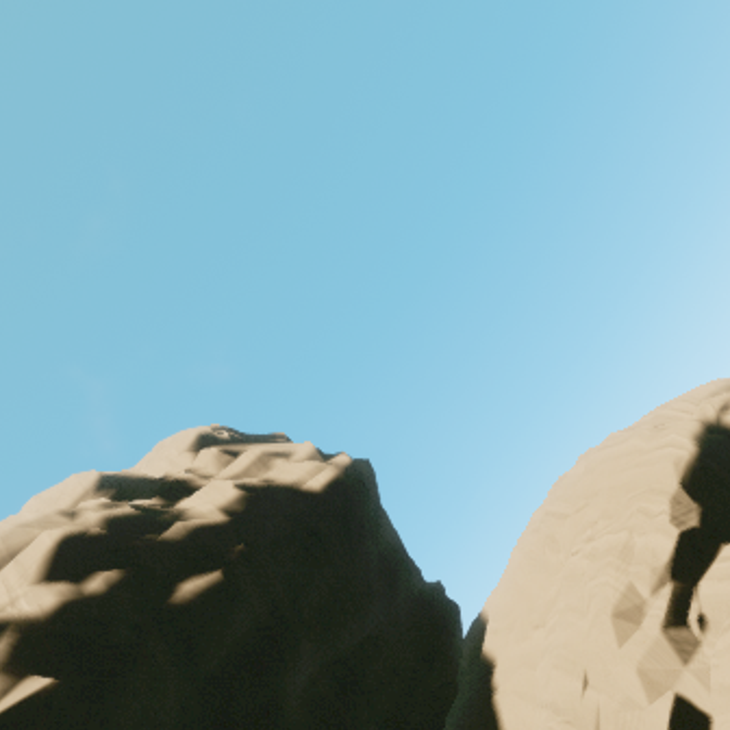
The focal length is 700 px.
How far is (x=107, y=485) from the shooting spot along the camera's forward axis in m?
37.9

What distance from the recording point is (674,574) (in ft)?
55.9

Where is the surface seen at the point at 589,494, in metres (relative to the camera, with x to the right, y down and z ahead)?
(7.53, 4.40, 22.03)

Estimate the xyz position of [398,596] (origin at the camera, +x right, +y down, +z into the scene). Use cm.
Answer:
(175, 1192, 3431)

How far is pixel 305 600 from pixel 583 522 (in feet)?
43.9

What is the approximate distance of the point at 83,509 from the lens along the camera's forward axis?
32.8 metres

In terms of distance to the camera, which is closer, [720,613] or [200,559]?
[720,613]

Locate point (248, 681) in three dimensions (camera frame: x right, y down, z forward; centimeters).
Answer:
(-413, 1156, 2488)

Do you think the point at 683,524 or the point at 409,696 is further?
the point at 409,696

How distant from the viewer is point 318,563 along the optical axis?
30.8 meters

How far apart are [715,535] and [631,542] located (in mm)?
2304

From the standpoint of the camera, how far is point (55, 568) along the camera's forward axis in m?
28.0

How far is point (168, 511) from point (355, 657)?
36.6 ft

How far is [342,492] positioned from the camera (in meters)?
36.1

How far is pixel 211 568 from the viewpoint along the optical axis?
1101 inches

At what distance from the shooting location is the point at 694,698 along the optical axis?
15.1 m

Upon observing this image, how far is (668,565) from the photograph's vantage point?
1705 centimetres

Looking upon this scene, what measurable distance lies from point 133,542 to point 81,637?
19.2 ft

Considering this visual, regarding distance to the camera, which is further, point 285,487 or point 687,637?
point 285,487

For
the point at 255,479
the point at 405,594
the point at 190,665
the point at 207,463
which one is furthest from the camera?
the point at 207,463

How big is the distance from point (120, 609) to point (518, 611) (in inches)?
574

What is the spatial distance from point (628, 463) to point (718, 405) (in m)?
5.22

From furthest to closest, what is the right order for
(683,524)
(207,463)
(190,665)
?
1. (207,463)
2. (190,665)
3. (683,524)
